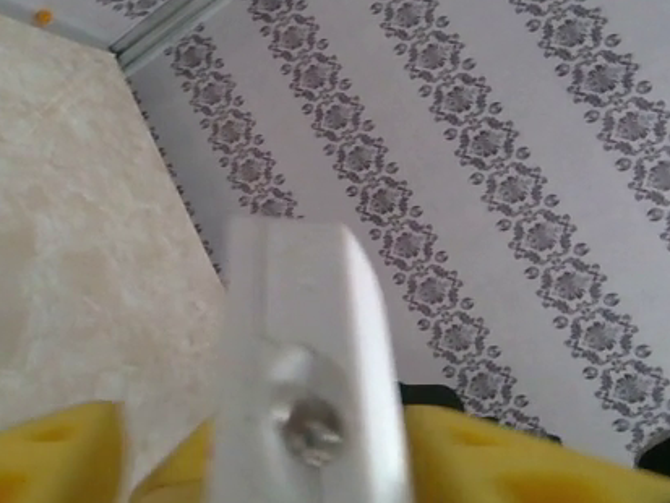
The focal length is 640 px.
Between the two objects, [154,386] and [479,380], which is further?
[479,380]

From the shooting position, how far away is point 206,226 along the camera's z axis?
0.845 m

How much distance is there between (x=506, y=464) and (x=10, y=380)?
422mm

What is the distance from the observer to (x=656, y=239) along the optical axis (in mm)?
701

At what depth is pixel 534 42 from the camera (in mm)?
720

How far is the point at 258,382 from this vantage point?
76 millimetres

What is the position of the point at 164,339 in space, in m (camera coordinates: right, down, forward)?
(-0.162, 0.084, 0.601)

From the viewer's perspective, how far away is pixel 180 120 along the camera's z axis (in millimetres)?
850

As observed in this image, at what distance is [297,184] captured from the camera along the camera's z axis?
806mm

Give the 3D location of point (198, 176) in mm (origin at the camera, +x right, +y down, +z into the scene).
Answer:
(-185, -102, 847)

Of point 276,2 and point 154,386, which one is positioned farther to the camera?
point 276,2

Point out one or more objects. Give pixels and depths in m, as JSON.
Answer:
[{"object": "wallpaper", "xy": [592, 51], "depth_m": 0.704}]

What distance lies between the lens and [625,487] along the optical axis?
73 mm

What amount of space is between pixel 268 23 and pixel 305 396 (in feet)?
2.617

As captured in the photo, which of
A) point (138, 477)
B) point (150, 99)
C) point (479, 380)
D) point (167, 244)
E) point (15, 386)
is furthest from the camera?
point (150, 99)

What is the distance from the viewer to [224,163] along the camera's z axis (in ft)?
2.736

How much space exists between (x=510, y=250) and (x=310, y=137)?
0.891 feet

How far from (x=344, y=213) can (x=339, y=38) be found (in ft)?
0.713
